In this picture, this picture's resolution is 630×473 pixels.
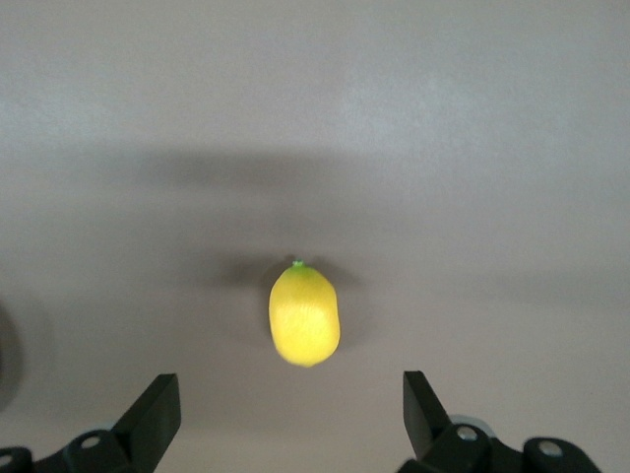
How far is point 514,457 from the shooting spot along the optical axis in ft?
0.331

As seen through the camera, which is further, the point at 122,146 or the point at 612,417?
the point at 612,417

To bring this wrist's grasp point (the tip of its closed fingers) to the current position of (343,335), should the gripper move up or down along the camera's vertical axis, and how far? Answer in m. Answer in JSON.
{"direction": "down", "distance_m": 0.034}

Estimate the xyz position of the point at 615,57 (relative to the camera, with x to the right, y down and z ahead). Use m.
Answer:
(0.237, -0.143, 0.300)

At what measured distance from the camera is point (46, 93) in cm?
32.5

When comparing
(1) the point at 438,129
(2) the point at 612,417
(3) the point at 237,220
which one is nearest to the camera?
(1) the point at 438,129

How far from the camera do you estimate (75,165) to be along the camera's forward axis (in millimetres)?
339

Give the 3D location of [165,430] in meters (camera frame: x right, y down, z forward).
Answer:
(-0.054, 0.069, 0.135)

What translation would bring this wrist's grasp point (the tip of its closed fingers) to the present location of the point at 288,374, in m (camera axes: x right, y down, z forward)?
(-0.018, 0.076, 0.215)

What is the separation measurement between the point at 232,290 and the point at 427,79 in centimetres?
25.2

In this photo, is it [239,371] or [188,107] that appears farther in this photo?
[239,371]

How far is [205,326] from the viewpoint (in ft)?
1.215

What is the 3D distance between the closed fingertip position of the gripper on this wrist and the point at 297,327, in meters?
0.138

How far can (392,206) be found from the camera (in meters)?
0.335

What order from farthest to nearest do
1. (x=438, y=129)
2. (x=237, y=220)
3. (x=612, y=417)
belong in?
(x=612, y=417) → (x=237, y=220) → (x=438, y=129)

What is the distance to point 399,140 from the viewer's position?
1.057 ft

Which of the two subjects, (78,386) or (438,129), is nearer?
(438,129)

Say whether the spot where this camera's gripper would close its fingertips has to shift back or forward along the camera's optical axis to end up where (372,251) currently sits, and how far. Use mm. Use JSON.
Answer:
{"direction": "forward", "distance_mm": 182}

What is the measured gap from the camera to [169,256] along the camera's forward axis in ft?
1.165

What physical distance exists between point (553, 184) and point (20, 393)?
0.561m

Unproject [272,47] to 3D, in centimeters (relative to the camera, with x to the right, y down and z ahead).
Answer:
(-3.7, -15.5, 30.9)

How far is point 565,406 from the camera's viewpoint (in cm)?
37.4

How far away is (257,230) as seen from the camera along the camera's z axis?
13.61 inches

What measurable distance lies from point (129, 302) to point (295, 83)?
0.843 ft

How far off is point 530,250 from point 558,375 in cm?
13.3

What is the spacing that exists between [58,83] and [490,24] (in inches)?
14.23

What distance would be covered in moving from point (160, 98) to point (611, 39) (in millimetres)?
367
